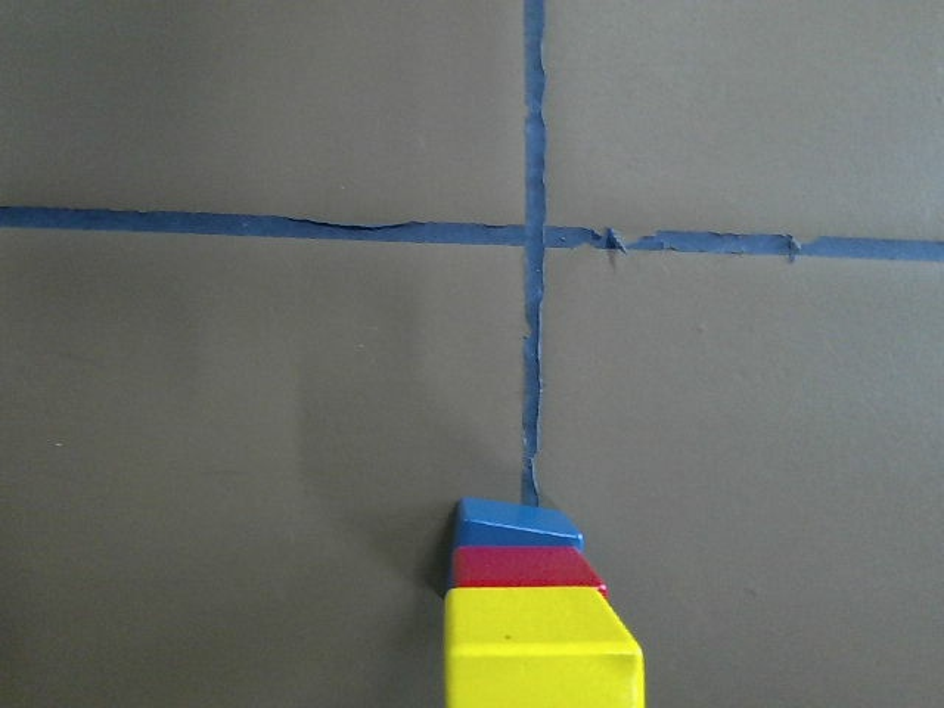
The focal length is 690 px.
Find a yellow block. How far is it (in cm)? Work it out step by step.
Position in the image: (525, 648)
Edge pixels: (446, 647), (639, 647)
Span in pixels = 639 - 446 = 193 px
True span: about 5.3 cm
Depth = focal length * true span / span in pixels = 690 * 5.3 / 193 = 18.9 cm
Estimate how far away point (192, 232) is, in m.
0.32
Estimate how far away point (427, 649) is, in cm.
31.9
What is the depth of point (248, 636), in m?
0.31
